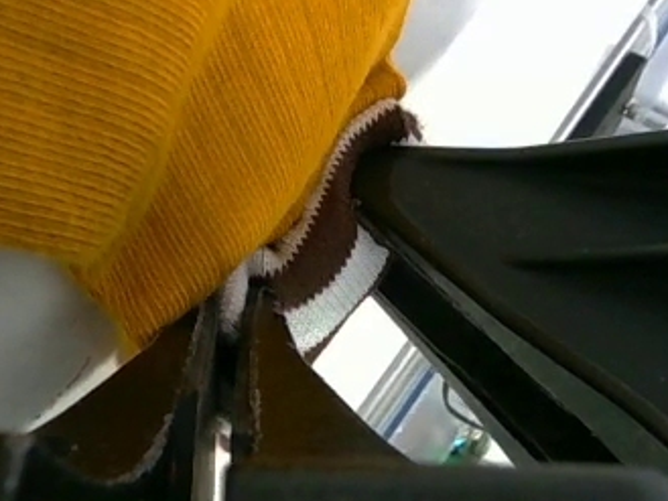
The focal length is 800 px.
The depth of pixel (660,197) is 14.7cm.
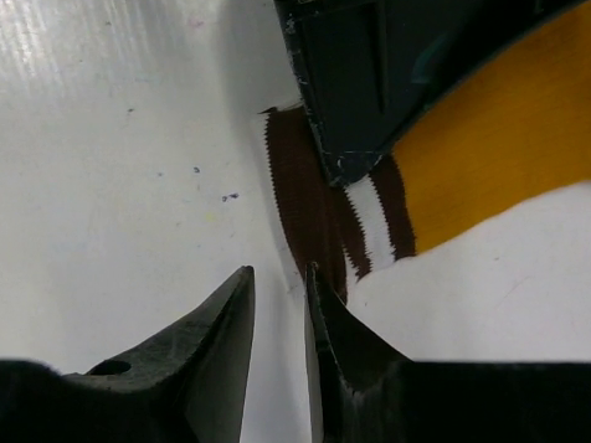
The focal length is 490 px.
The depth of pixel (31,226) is 17.6cm.
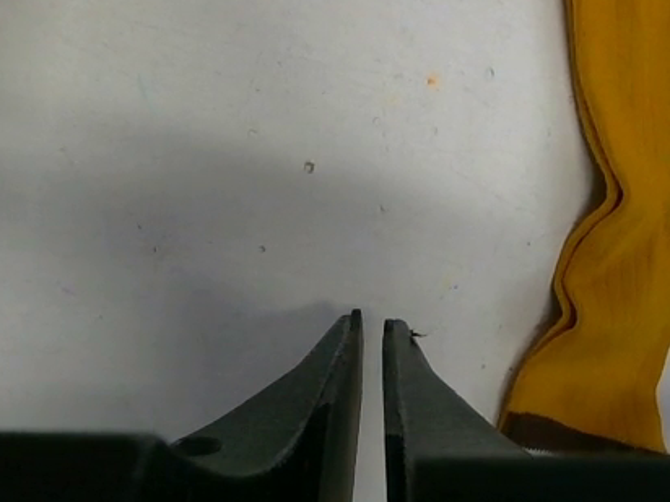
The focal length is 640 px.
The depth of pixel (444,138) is 17.7cm.
